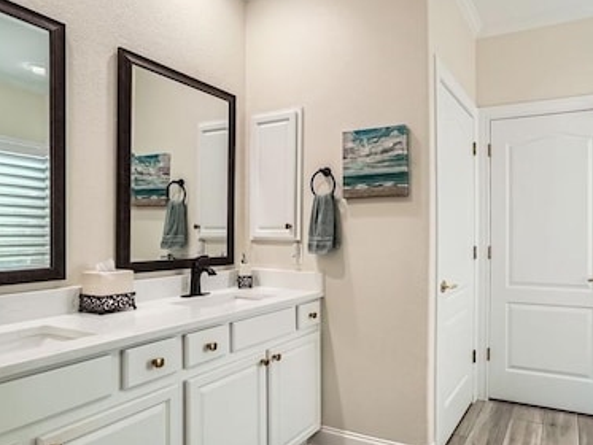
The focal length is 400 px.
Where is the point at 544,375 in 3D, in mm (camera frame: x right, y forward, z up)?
(1747, 2524, -1085)

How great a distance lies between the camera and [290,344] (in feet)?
6.72

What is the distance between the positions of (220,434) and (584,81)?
2970 mm

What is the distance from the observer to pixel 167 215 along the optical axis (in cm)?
222

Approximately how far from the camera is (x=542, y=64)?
2.59m

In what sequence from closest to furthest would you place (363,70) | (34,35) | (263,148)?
1. (34,35)
2. (363,70)
3. (263,148)

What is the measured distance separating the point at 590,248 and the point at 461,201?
949mm

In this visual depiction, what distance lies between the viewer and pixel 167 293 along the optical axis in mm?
2188

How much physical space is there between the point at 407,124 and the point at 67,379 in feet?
5.55

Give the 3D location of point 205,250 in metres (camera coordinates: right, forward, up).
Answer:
(-0.47, 2.40, -0.16)

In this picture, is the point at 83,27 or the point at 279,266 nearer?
the point at 83,27

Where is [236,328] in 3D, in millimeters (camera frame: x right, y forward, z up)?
(-230, 1766, -444)

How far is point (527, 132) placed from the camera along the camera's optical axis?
8.61ft

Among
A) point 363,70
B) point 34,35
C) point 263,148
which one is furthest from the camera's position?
point 263,148

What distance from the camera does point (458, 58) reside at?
2.46 metres

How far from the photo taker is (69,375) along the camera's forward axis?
4.17 feet

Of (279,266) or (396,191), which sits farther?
(279,266)

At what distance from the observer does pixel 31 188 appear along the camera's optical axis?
1.77m

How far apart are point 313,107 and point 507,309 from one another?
1.95 m

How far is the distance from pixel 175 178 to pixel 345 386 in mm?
1419

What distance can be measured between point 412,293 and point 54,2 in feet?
6.43

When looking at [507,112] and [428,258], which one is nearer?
[428,258]

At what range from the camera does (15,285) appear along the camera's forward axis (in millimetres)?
1729
